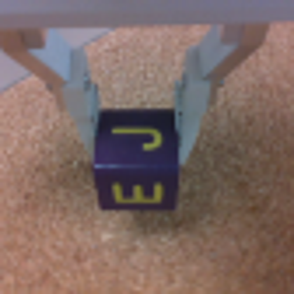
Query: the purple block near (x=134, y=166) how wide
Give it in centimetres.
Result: 3.4
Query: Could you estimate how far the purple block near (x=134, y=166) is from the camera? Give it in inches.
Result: 6.1
